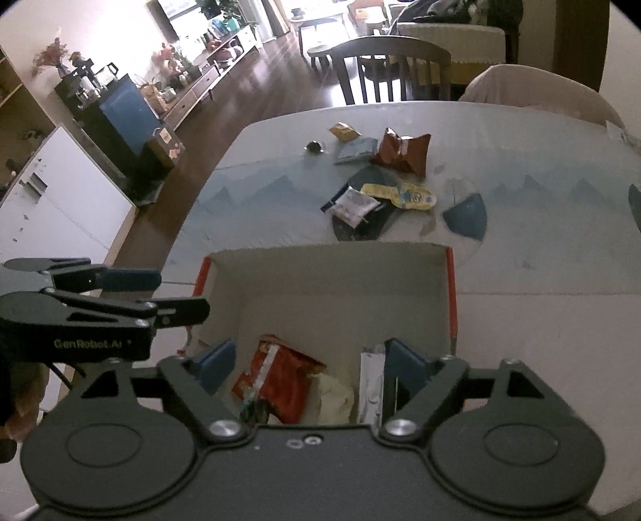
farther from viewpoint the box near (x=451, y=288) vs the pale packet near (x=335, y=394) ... the pale packet
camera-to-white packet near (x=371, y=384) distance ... 30.4 cm
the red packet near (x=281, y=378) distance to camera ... 32.1 cm
